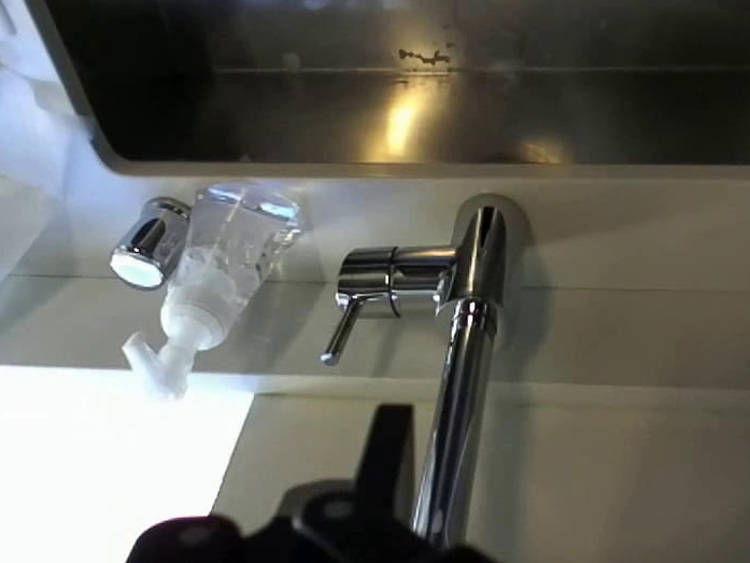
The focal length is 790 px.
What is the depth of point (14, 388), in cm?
60.3
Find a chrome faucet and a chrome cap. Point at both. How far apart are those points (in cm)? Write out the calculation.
Chrome faucet: at (485, 248), depth ≈ 52.5 cm
Chrome cap: at (149, 244), depth ≈ 56.7 cm
Gap in the image plane ≈ 24.1 cm
Depth gap = 56.7 − 52.5 = 4.2 cm
Distance = √(gap in the image plane² + depth gap²) = √(24.1² + 4.2²) = 24.5 cm
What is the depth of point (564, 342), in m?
0.578
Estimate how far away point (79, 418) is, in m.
0.617
